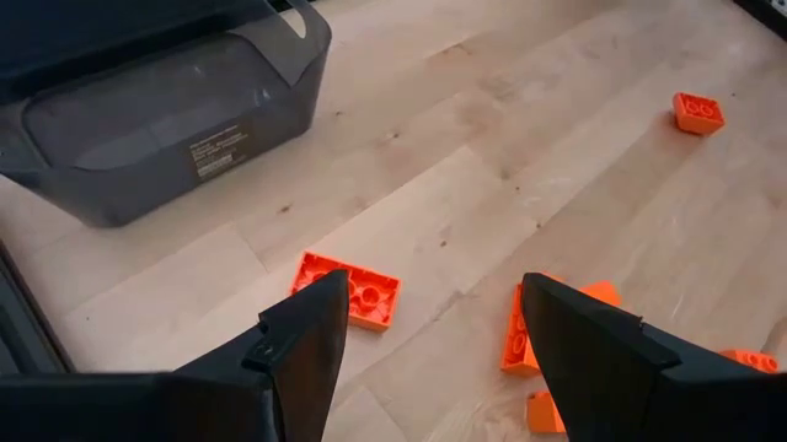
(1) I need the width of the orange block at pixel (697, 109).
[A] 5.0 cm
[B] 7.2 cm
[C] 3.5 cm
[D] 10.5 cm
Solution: A
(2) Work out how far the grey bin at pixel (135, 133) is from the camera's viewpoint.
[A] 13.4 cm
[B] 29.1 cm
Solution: B
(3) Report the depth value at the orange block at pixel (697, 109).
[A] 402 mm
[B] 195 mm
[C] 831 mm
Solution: A
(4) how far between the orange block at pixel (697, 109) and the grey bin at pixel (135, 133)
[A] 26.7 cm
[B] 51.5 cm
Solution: B
